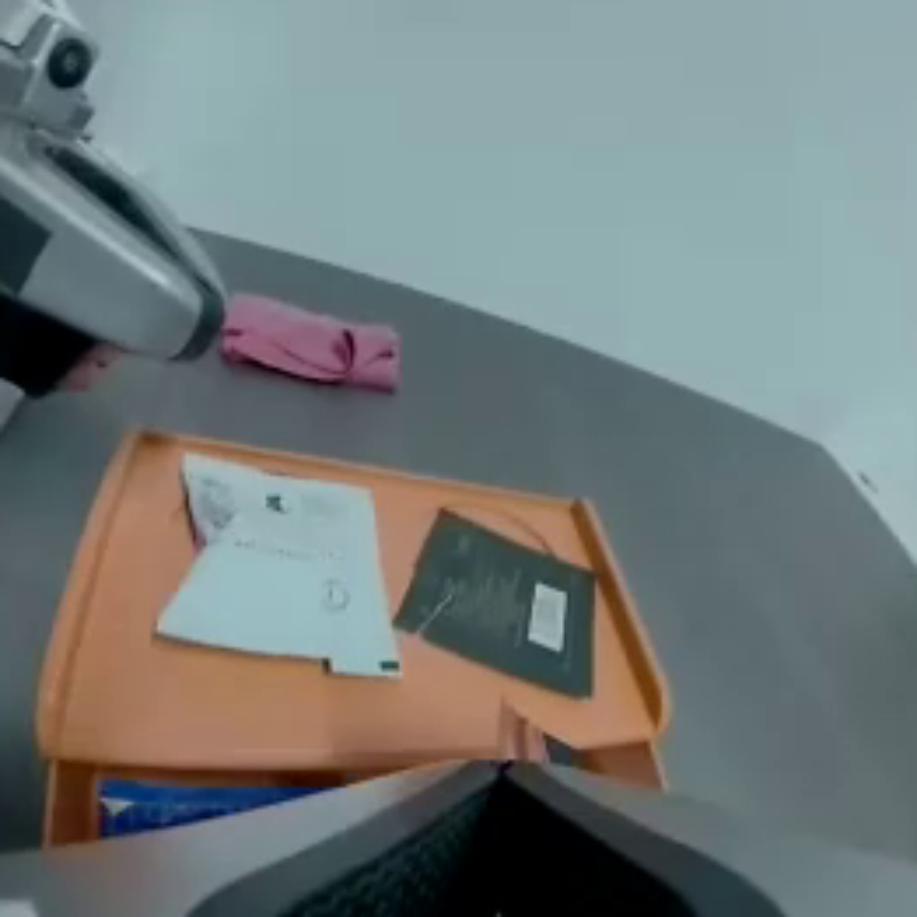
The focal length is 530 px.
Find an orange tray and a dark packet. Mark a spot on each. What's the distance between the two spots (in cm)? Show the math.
Orange tray: at (92, 582), depth ~ 15.2 cm
Dark packet: at (509, 600), depth ~ 23.6 cm
Offset in the image plane ~ 14.2 cm
Depth offset = 23.6 - 15.2 = 8.4 cm
Distance = sqrt(offset in the image plane**2 + depth offset**2) = sqrt(14.2**2 + 8.4**2) = 16.5 cm
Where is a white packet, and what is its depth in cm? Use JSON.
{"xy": [271, 575], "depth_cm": 17.4}
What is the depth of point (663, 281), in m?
0.672
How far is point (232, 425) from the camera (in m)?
0.331
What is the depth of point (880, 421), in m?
0.979
